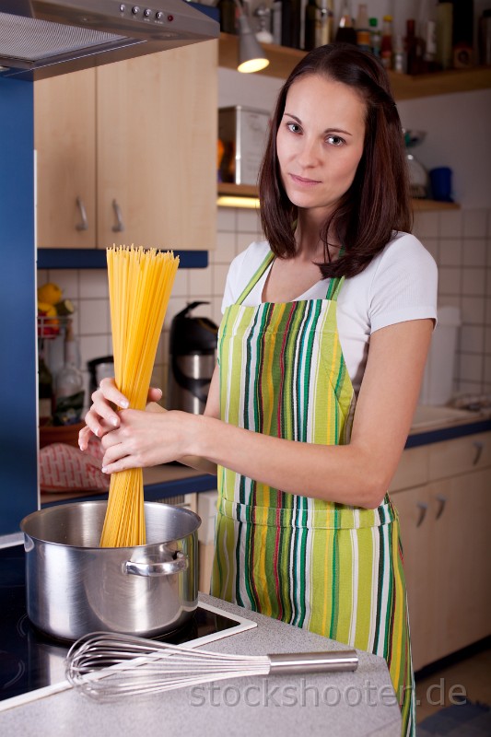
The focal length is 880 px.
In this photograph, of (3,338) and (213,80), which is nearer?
(3,338)

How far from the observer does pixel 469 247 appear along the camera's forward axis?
335cm

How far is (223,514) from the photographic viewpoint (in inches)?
53.3

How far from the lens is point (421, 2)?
3.34 m

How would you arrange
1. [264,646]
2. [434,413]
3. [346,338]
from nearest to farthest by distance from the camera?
1. [264,646]
2. [346,338]
3. [434,413]

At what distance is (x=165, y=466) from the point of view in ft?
7.52

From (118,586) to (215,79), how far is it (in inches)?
71.5

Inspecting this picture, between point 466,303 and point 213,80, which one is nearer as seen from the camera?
point 213,80

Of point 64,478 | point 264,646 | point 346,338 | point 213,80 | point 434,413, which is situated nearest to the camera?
point 264,646

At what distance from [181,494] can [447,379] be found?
1471 millimetres

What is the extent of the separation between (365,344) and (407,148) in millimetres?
2296

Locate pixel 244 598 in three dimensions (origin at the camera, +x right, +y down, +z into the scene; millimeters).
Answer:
(-1, 347, 1334)

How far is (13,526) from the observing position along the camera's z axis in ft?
4.61

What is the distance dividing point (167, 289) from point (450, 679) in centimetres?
227

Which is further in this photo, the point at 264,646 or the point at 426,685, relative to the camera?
the point at 426,685

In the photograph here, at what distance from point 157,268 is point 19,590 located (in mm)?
462

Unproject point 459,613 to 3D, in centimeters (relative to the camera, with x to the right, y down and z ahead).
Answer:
(71, 81, 294)

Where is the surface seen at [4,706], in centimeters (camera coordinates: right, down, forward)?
(-22, 30, 79)

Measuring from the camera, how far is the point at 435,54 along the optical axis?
3211mm

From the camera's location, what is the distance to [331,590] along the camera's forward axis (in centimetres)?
126

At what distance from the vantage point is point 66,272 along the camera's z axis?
251cm

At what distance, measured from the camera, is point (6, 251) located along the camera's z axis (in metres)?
1.38

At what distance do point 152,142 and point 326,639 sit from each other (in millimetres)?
1606
